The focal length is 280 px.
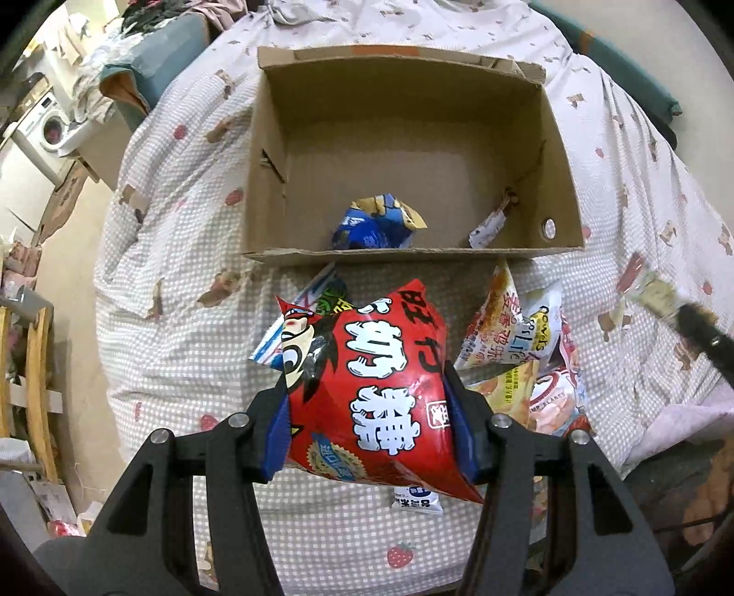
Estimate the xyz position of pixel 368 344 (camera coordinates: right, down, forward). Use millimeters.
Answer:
(0, 17, 96)

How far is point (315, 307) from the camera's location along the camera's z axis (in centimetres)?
21.3

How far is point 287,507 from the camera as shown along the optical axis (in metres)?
0.18

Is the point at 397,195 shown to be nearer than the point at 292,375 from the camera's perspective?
No

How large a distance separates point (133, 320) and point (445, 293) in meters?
0.36

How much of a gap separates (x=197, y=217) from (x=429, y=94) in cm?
30.1

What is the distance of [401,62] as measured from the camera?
0.627 ft

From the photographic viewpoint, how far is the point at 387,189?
286mm

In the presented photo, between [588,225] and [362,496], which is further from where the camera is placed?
[588,225]

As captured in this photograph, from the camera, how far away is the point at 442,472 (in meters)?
0.08

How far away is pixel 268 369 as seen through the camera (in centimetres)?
23.0

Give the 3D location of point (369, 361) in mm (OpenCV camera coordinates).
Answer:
(0, 22, 92)

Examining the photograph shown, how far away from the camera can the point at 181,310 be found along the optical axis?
0.832ft

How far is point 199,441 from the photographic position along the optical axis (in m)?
0.07

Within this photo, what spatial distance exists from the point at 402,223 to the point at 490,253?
0.08 m

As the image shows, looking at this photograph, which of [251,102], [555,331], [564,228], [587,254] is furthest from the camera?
[251,102]

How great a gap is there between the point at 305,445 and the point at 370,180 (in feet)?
0.87

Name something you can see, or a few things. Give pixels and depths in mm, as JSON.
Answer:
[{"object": "open cardboard box", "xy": [562, 151], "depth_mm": 197}, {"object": "crumpled blue snack bag", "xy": [374, 222], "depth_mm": 240}, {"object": "puffy red candy bag", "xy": [367, 385], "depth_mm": 87}, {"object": "bed", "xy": [184, 256], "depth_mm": 274}, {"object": "small white packet", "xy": [489, 226], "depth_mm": 275}]
